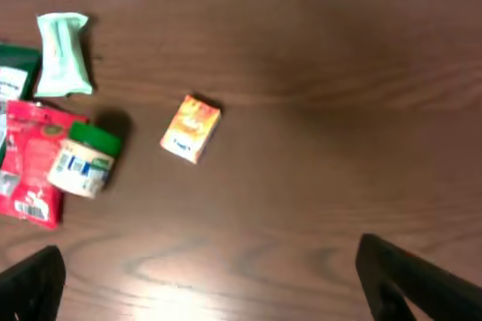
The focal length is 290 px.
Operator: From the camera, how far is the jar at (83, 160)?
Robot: 13.4 inches
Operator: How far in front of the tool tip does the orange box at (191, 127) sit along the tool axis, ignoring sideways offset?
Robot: 11.0 inches
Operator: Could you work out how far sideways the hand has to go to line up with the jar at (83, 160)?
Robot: left: 5.6 inches
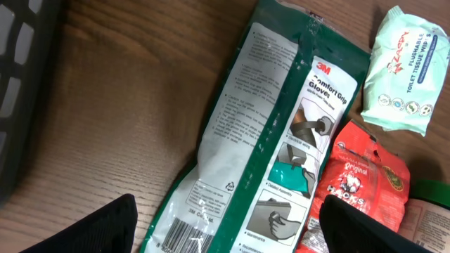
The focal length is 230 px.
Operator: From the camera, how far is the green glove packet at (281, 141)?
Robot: 8.1 inches
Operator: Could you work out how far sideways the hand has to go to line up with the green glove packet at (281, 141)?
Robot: right: 2.0 inches
